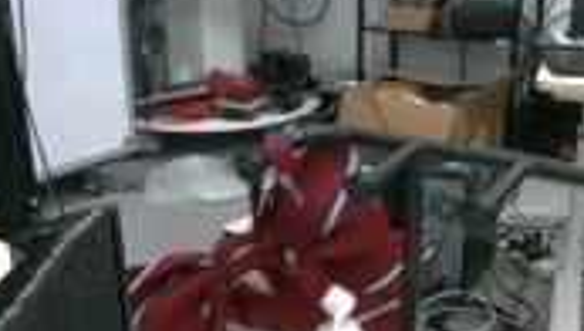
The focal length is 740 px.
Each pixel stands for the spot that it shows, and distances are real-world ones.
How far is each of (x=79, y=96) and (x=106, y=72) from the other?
13.0cm

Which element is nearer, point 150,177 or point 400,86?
point 150,177

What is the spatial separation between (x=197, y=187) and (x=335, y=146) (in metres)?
2.394

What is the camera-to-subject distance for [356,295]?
0.319 meters

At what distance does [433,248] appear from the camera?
1.813 metres

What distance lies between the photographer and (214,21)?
127.05 inches

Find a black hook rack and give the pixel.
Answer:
(521, 167)

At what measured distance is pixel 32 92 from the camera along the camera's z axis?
7.798 ft

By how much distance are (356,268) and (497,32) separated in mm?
2803

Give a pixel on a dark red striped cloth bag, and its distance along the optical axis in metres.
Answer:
(264,302), 0.312 metres

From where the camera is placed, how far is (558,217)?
2.267m

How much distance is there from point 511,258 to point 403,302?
180.3 cm

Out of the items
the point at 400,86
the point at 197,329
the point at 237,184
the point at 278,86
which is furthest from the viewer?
the point at 278,86

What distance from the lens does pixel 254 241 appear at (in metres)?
0.305

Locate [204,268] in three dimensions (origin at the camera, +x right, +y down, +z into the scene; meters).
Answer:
(-0.036, 0.043, 0.308)

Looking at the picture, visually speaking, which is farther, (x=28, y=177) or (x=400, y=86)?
(x=400, y=86)

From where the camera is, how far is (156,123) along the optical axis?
2973mm

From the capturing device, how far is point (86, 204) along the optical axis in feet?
8.529

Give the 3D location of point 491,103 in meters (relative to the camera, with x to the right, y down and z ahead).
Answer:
(0.750, -0.233, 2.725)
